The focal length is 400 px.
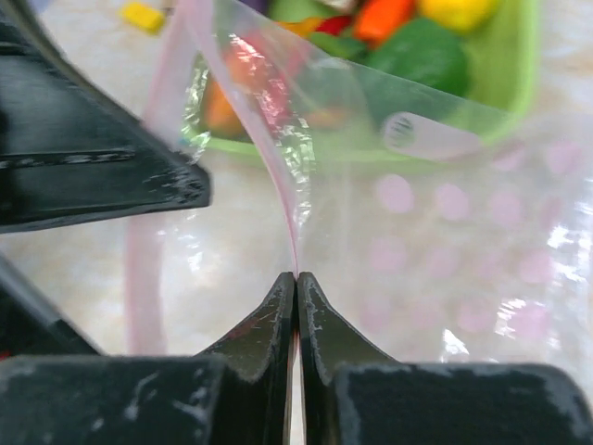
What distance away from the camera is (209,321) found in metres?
0.34

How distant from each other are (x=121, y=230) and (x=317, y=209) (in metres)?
0.18

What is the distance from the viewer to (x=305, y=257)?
0.34m

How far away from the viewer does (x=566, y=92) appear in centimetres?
34.3

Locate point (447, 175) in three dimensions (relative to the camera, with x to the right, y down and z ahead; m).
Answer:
(0.129, -0.040, 0.338)

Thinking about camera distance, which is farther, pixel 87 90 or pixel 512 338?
pixel 512 338

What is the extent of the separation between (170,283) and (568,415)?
13.80 inches

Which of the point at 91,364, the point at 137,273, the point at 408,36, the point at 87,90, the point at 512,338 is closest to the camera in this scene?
the point at 91,364

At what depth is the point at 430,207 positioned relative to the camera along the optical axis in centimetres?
33.3

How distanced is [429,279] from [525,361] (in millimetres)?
88

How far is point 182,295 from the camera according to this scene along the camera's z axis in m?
0.35

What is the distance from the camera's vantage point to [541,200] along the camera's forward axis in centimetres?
31.8

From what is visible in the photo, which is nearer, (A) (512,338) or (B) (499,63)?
(A) (512,338)

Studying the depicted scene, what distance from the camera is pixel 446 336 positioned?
29.9 centimetres

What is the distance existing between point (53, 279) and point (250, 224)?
193 millimetres

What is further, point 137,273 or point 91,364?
point 137,273

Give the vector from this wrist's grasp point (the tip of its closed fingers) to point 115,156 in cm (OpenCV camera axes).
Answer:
(-7.0, -4.7, 0.7)

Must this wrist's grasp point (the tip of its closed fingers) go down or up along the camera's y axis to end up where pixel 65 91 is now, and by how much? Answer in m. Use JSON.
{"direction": "up", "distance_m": 0.068}

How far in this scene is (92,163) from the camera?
0.15m

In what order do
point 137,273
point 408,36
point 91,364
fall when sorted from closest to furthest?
point 91,364 → point 408,36 → point 137,273

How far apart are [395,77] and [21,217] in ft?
0.87

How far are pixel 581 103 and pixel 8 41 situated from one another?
1.314ft

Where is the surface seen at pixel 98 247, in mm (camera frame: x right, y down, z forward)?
(-184, 24, 377)

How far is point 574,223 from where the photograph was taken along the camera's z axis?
30.8 centimetres

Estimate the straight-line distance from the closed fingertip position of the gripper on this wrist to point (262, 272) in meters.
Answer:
0.20

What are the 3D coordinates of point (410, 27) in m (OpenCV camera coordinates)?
(0.090, -0.155, 0.314)

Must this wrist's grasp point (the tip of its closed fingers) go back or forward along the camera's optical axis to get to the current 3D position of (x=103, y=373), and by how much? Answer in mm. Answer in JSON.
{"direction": "back", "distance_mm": 116}
